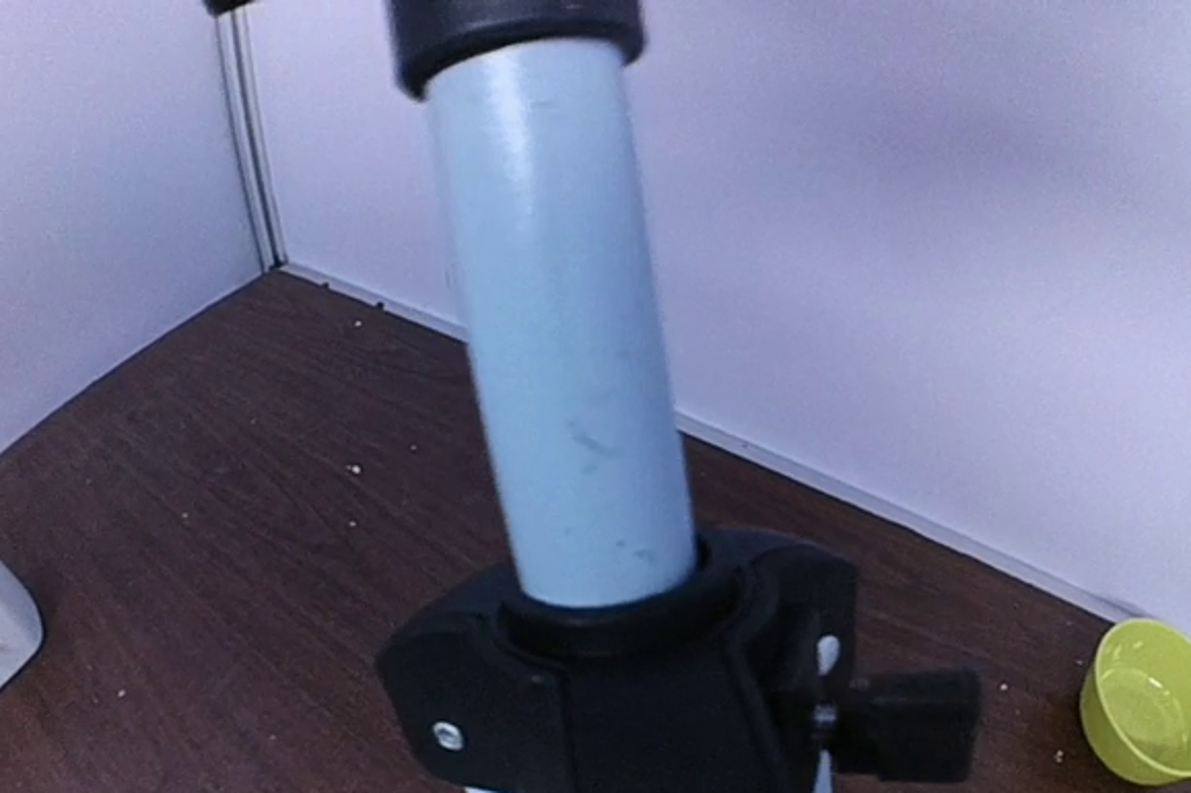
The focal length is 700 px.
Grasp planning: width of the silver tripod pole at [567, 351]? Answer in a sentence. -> For the silver tripod pole at [567, 351], the width is 1.7 cm.
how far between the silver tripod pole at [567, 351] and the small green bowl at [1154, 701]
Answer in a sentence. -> The Euclidean distance from the silver tripod pole at [567, 351] to the small green bowl at [1154, 701] measures 48.3 cm.
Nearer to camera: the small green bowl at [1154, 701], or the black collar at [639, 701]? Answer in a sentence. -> Of the two, the small green bowl at [1154, 701] and the black collar at [639, 701], the one nearest the camera is the black collar.
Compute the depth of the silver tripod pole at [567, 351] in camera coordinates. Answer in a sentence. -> Along the camera's viewing axis, the silver tripod pole at [567, 351] is 5.7 cm out.
